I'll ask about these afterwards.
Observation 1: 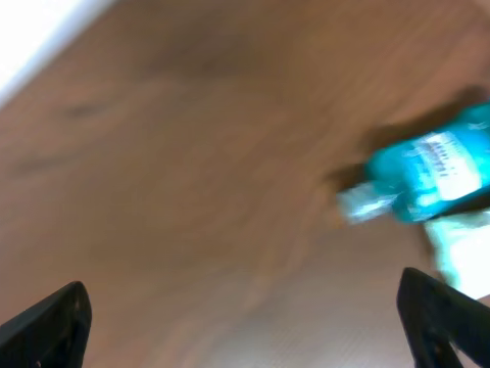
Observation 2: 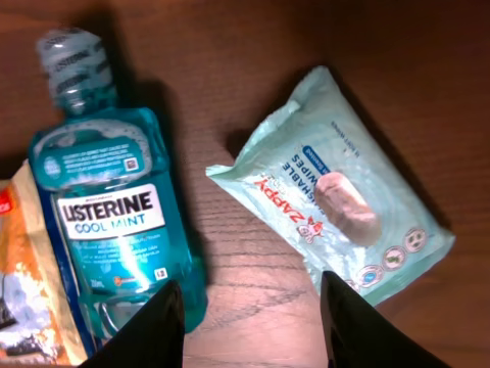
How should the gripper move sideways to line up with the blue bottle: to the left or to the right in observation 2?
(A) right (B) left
B
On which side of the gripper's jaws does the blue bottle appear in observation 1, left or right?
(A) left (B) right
B
